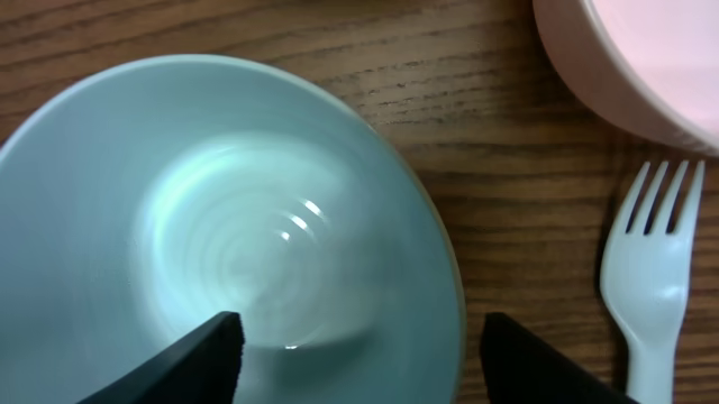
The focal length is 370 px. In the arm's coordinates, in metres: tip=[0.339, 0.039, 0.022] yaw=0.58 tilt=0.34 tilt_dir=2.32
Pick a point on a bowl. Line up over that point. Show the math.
Bowl: pixel (208, 194)
Spot straight below the gripper: (360, 298)
Offset right in the picture ≈ -0.052 m
Offset up in the picture ≈ 0.033 m
Picture right, in the arm's axes = (cos(yaw), sin(yaw)) = (cos(0.58), sin(0.58)) = (0.836, 0.548)
Picture up, in the arm's axes = (-sin(yaw), cos(yaw)) = (-0.548, 0.836)
Move = offset right * picture right + offset up * picture up = -0.052 * (0.836, 0.548) + 0.033 * (-0.548, 0.836) = (-0.062, -0.001) m
Target = tip + move = (0.339, 0.039) + (-0.062, -0.001) = (0.277, 0.038) m
Distance to move = sqrt((-0.062)^2 + (-0.001)^2) = 0.062 m
Lined up to begin with (within 0.02 m)? 0.062 >= 0.02, so no
